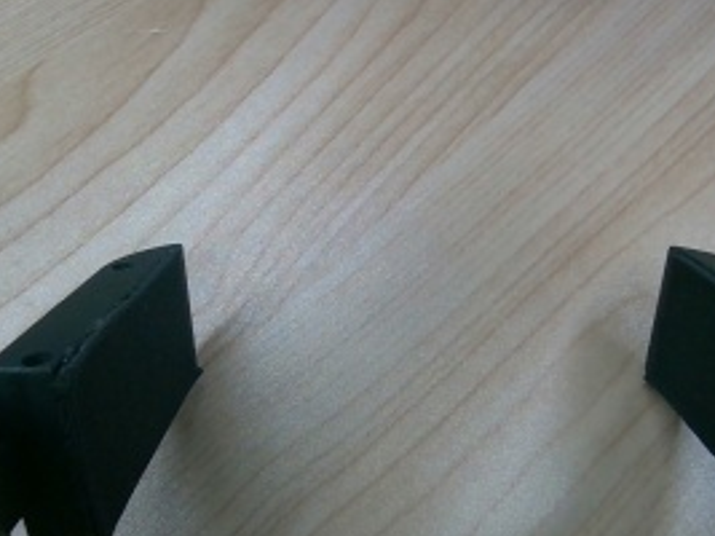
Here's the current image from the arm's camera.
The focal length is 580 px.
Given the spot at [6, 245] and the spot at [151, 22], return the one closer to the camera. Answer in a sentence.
Of the spot at [6, 245] and the spot at [151, 22], the lower depth value goes to the spot at [6, 245].

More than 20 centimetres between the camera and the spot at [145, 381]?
nope

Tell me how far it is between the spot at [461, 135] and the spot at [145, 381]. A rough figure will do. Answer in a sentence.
From the spot at [461, 135] to the spot at [145, 381] it is 8 centimetres.

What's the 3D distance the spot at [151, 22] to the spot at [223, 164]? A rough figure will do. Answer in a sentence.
distance from the spot at [151, 22] to the spot at [223, 164] is roughly 5 centimetres

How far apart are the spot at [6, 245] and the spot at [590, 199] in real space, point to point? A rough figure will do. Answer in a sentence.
From the spot at [6, 245] to the spot at [590, 199] it is 12 centimetres.

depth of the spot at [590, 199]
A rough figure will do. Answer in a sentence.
The depth of the spot at [590, 199] is 12 centimetres.

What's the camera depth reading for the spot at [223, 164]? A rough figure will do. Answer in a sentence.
From the lens, the spot at [223, 164] is about 12 centimetres away.

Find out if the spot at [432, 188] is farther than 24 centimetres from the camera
nope

